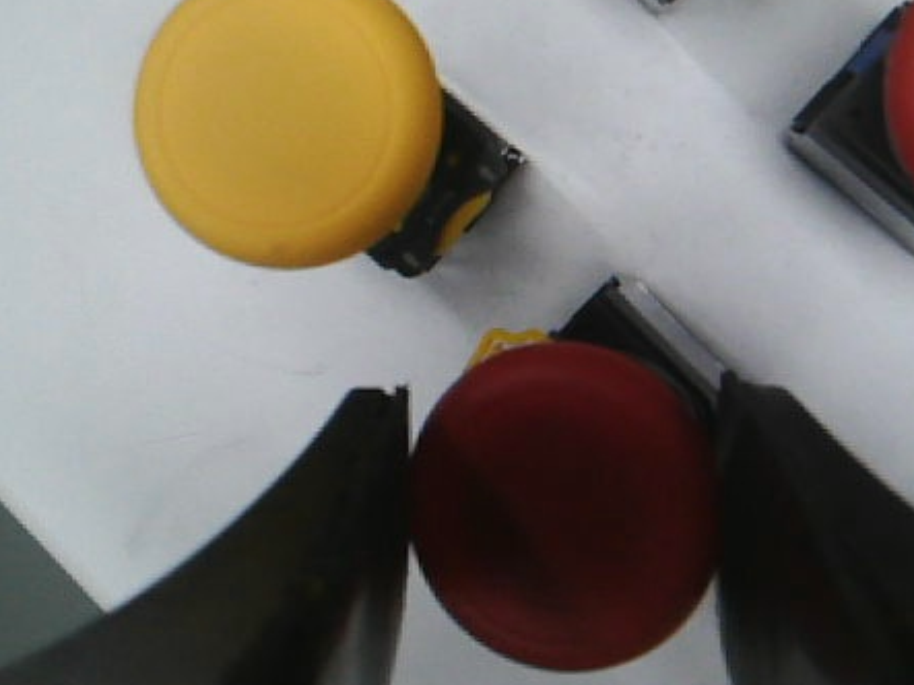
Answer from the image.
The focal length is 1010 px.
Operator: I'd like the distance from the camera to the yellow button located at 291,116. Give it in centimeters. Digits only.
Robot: 12.2
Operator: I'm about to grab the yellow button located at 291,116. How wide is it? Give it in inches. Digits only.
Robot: 1.5
